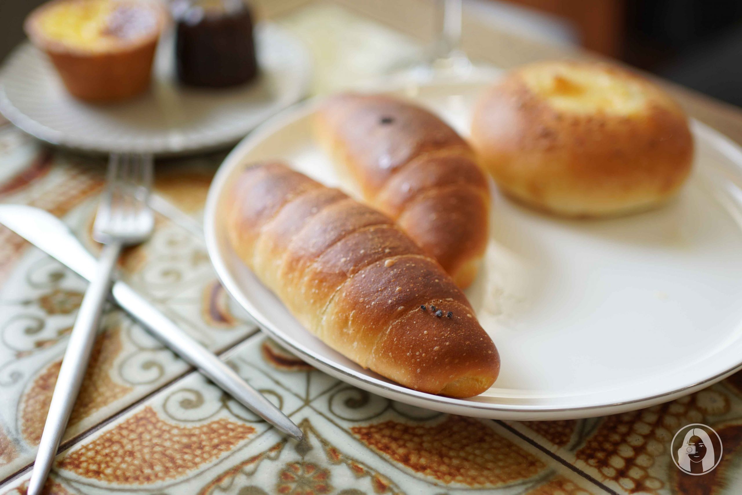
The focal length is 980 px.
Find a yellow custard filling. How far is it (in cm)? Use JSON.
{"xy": [585, 89], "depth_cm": 48.8}
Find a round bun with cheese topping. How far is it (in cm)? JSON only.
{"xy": [582, 139], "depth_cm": 45.5}
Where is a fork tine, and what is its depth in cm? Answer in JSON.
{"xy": [108, 190], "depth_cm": 47.1}
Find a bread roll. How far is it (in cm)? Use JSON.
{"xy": [358, 283], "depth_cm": 38.0}
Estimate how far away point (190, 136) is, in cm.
52.7
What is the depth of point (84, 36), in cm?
55.9
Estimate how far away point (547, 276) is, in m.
0.430
